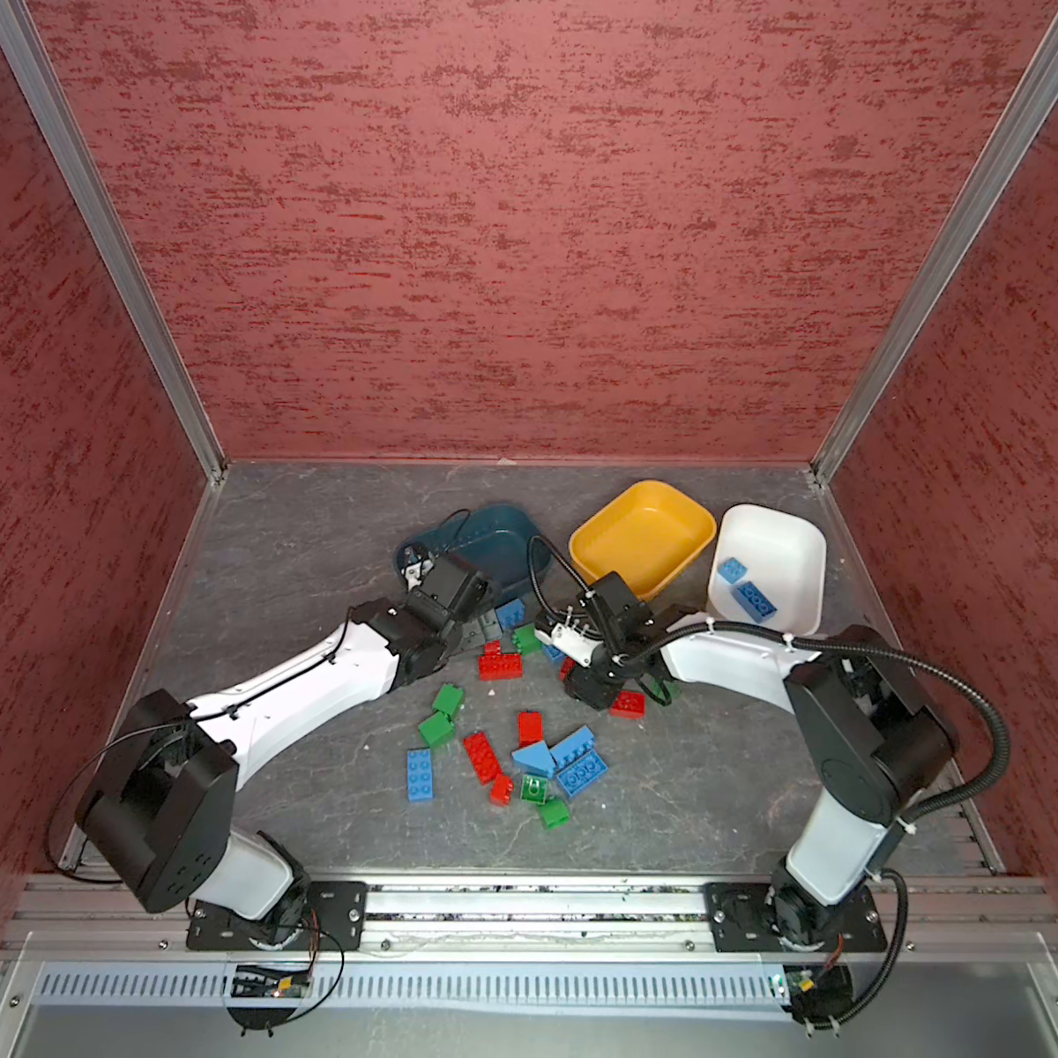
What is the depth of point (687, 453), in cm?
125.3
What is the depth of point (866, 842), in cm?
55.3
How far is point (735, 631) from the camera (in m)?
0.61
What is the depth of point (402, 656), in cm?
59.3
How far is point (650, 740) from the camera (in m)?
0.90
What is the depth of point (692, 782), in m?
0.87
